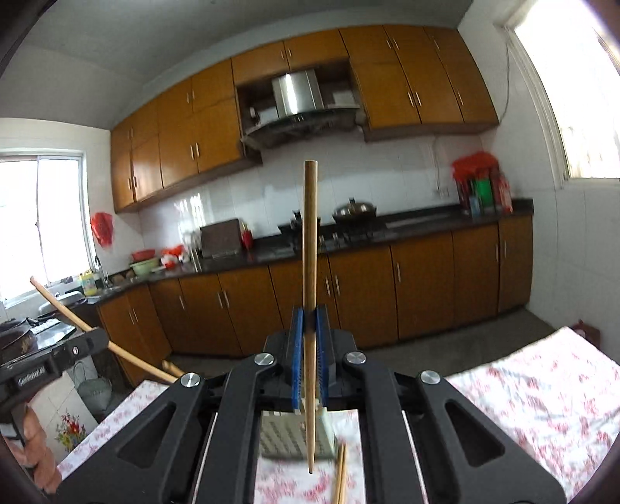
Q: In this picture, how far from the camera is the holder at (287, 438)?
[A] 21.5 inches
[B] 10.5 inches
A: [B]
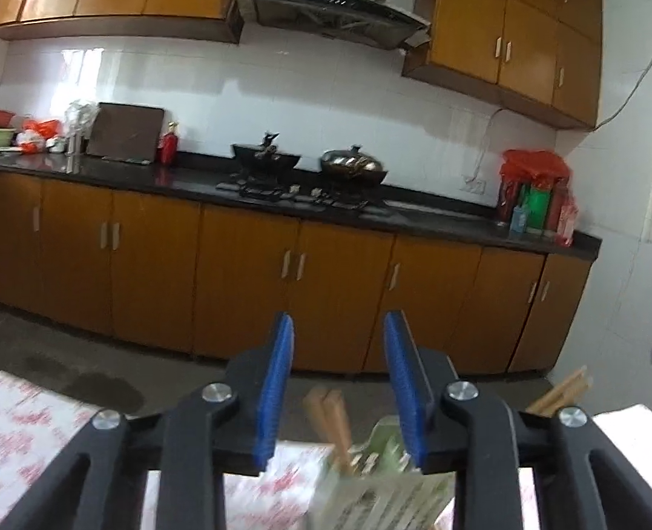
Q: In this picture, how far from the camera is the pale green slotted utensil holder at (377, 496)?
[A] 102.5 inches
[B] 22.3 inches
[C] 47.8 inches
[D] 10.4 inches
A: [D]
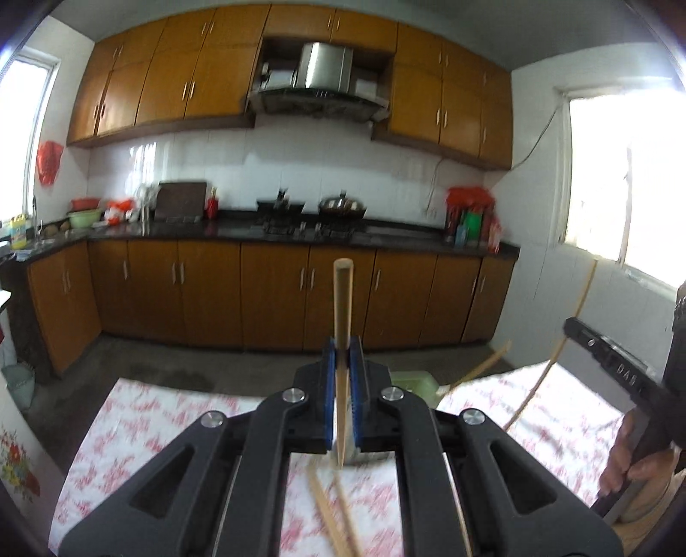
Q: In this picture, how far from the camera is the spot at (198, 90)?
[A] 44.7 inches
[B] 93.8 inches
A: [A]
